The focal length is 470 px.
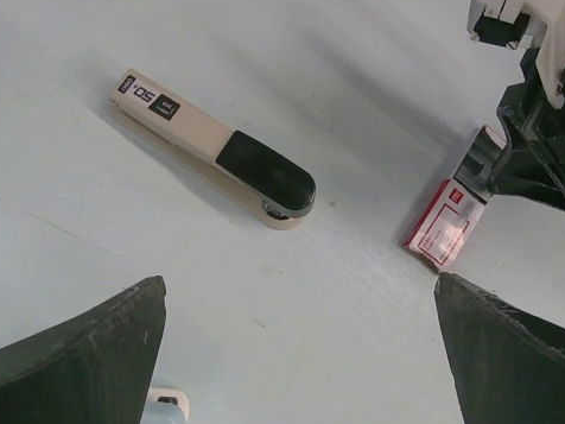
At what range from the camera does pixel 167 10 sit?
34.6 cm

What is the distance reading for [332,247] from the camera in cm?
35.0

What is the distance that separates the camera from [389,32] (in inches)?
14.89

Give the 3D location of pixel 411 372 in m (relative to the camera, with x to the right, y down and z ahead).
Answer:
(0.101, 0.125, 0.351)

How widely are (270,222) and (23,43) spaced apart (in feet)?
0.673

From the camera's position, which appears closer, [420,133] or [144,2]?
[144,2]

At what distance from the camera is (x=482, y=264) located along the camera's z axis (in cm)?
37.4

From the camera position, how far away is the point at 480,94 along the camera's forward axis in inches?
15.33

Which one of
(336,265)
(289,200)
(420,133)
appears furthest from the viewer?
(420,133)

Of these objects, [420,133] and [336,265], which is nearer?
[336,265]

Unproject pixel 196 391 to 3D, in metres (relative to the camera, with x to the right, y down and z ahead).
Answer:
(-0.060, 0.124, 0.319)

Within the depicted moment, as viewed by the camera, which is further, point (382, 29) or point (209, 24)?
point (382, 29)

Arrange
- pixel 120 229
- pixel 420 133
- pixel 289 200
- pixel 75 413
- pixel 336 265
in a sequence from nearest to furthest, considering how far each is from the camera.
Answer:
pixel 75 413 → pixel 289 200 → pixel 120 229 → pixel 336 265 → pixel 420 133

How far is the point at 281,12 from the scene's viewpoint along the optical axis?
362 mm

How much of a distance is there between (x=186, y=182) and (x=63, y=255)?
0.311 feet

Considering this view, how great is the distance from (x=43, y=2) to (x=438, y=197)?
0.316 m

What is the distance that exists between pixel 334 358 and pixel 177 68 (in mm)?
241

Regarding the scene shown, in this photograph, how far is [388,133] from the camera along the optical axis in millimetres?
369

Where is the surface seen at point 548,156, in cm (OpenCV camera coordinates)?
(16.0, -3.4, 27.0)

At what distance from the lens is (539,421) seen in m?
0.086

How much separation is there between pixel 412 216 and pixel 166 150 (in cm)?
19.3

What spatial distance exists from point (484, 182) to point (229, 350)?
240 mm

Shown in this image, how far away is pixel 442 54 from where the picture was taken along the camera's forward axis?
0.386 m
